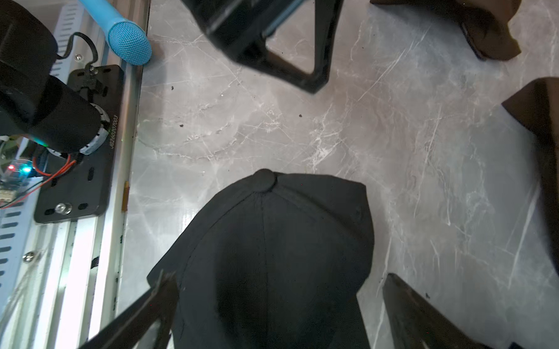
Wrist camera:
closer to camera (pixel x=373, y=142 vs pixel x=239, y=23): Pixel x=239, y=23
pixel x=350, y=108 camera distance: 27 centimetres
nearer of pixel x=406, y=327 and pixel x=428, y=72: Pixel x=406, y=327
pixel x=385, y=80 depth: 29 centimetres
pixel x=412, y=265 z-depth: 21 centimetres
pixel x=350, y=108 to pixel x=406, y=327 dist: 24 centimetres
